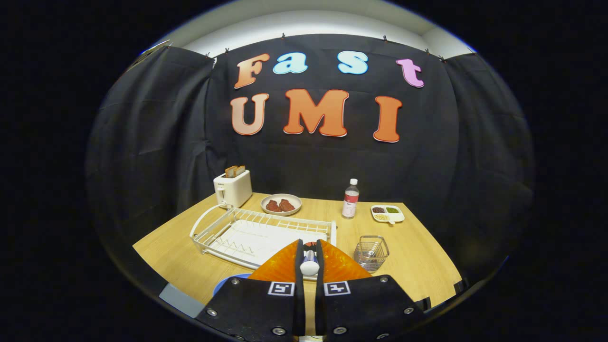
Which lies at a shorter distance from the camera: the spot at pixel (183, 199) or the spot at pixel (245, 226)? The spot at pixel (245, 226)
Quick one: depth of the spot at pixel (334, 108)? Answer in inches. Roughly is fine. 29 in
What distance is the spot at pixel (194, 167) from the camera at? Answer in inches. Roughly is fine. 32 in
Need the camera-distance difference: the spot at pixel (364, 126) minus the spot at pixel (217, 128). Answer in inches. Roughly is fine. -5 in
